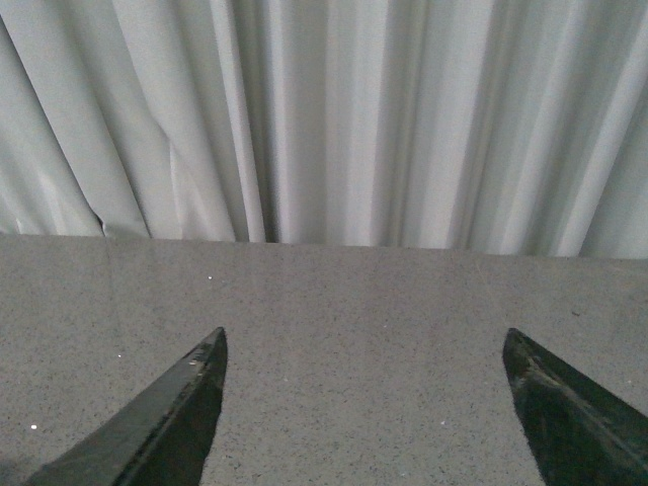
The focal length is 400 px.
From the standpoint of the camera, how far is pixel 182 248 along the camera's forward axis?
0.685 meters

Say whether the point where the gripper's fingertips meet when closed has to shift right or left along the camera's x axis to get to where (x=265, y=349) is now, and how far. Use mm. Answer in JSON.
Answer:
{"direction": "left", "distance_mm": 78}

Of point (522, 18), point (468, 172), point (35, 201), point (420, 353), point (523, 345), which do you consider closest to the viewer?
point (523, 345)

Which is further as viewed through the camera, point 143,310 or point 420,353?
point 143,310

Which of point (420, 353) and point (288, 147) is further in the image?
point (288, 147)

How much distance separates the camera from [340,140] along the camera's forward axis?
2.127 feet

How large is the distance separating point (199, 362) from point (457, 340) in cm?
46.3

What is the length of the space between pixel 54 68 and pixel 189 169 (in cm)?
21.9

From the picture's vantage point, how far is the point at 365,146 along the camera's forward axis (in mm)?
629

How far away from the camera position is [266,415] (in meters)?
0.402

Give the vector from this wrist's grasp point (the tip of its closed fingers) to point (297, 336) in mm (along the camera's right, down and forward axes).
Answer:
(-42, 88, 401)

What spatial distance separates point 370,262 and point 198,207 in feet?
0.993

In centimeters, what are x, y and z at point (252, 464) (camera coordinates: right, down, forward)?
(-6.4, 19.4, 35.9)

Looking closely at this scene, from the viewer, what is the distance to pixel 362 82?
58.3 centimetres

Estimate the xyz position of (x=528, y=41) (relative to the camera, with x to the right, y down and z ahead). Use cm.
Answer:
(28.4, -28.9, 55.8)

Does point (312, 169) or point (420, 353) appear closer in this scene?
point (420, 353)

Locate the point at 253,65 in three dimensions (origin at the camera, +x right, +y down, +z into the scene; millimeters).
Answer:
(-104, -269, 590)

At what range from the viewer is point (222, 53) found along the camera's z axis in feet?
1.779

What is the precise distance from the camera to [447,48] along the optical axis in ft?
1.856

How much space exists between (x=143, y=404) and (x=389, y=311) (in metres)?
0.490

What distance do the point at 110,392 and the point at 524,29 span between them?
69.2 cm

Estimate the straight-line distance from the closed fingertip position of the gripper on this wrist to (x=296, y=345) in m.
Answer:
0.401

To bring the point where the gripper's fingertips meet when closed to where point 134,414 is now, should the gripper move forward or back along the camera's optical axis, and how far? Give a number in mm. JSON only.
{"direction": "back", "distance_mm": 32}

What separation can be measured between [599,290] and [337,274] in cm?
38.8

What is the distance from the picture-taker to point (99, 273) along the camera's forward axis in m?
0.618

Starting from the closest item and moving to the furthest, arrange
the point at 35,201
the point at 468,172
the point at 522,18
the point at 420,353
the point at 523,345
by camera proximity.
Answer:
the point at 523,345
the point at 420,353
the point at 522,18
the point at 468,172
the point at 35,201

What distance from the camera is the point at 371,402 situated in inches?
16.41
